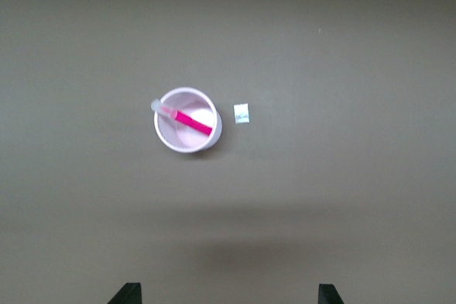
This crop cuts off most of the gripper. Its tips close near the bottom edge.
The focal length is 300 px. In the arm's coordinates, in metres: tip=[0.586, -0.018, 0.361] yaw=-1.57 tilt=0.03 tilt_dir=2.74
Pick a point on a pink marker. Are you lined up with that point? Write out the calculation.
Pink marker: at (159, 108)
Where the gripper would land: (246, 189)
Gap right in the image ≈ -0.119 m
Gap up in the image ≈ 0.130 m
Image right, in the arm's axes = (cos(yaw), sin(yaw)) = (cos(-1.57), sin(-1.57)) = (0.001, -1.000)
Image up, in the arm's axes = (-sin(yaw), cos(yaw)) = (1.000, 0.001)
Move = gap right × image right + gap up × image up = -0.119 × (0.001, -1.000) + 0.130 × (1.000, 0.001) = (0.130, 0.119) m
New position = tip + move = (0.586, -0.018) + (0.130, 0.119) = (0.716, 0.101) m
Length of the move = √(0.130² + 0.119²) = 0.176 m
Lined up (within 0.02 m)? 0.176 ≥ 0.02, so no
